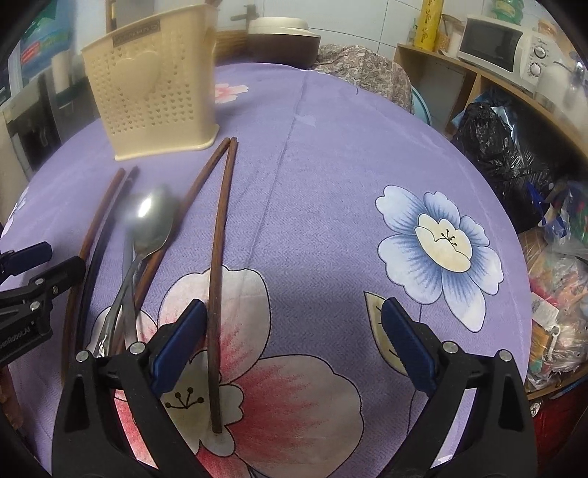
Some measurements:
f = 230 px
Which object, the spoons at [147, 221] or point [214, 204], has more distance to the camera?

Point [214, 204].

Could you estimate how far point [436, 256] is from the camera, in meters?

About 0.152 m.

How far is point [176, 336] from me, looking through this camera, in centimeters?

About 7.7 cm.

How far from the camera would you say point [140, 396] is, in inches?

About 1.6 in.

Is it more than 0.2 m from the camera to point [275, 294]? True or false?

False.

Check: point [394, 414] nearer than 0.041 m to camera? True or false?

False.

